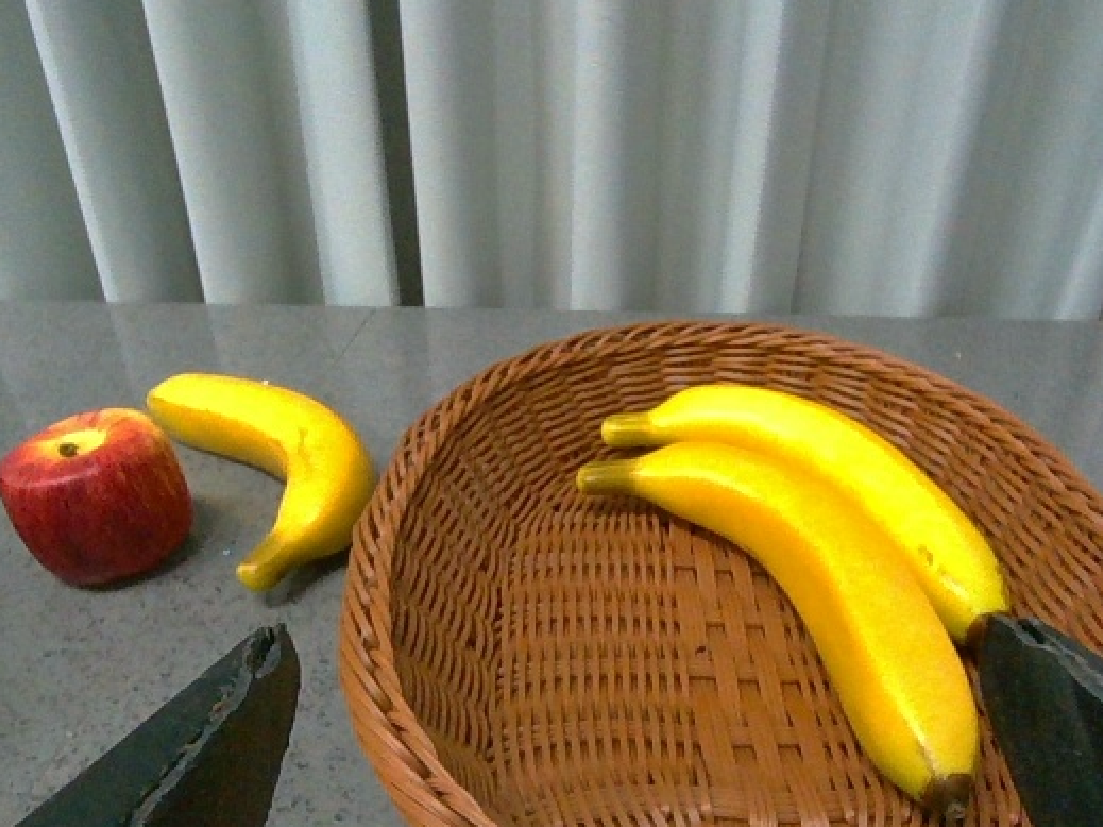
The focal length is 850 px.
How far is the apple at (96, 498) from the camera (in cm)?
36.0
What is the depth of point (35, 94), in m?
0.62
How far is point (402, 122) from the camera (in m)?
0.60
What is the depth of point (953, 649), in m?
0.27
